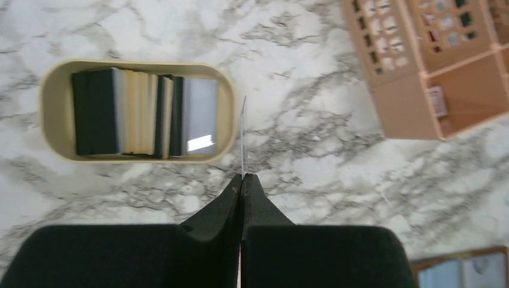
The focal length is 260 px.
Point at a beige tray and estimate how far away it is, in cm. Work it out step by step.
Pixel: (57, 114)
Edges: (138, 162), (139, 62)
Apparent span = √((139 − 138)² + (162 − 62)²) = 100 px
Physical span ≈ 10.3 cm
Distance from the camera = focal length × physical span / apparent span = 260 × 10.3 / 100 = 26.8 cm
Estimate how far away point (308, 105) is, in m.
0.319
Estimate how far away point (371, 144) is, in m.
0.330
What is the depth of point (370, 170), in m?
0.331
